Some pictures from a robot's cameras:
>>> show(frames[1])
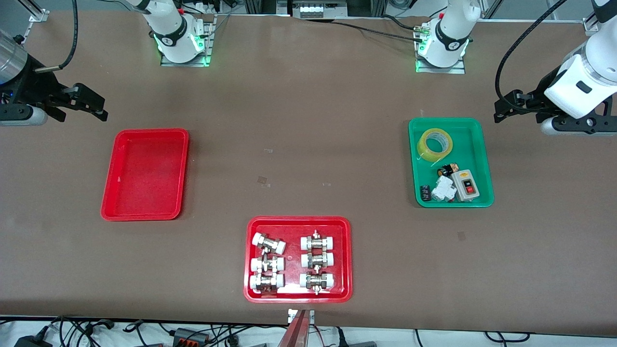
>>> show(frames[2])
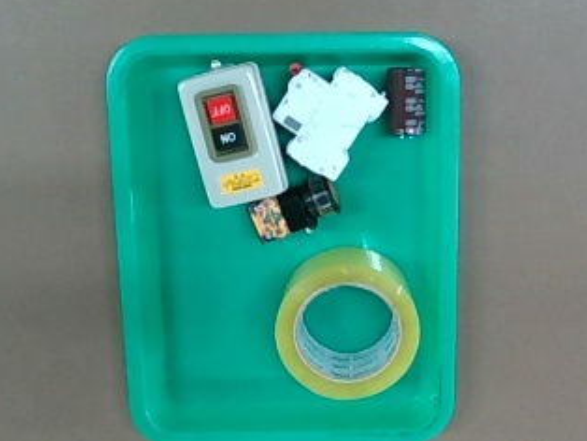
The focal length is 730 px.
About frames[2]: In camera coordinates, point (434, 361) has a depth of 594mm.
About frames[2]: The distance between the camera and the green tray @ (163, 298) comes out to 609mm.
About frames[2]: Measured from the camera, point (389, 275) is 554mm away.
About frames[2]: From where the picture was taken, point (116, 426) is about 641mm away.
